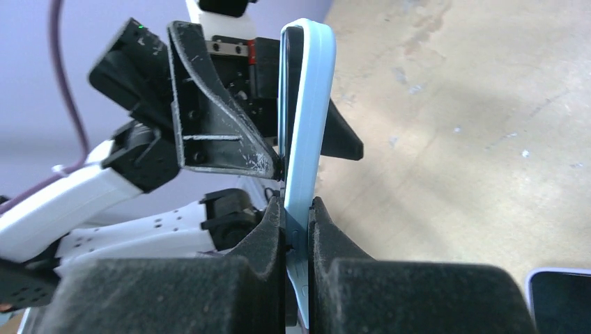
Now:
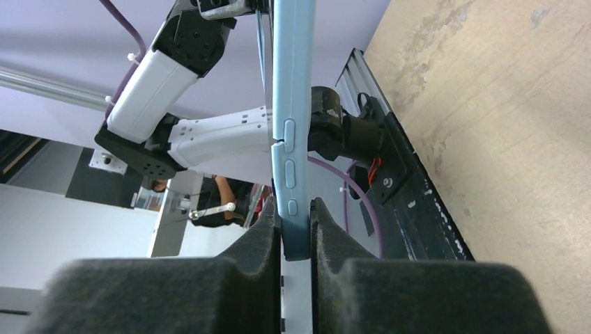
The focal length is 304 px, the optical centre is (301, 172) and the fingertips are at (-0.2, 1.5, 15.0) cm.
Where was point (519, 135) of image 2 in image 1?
[395, 227]
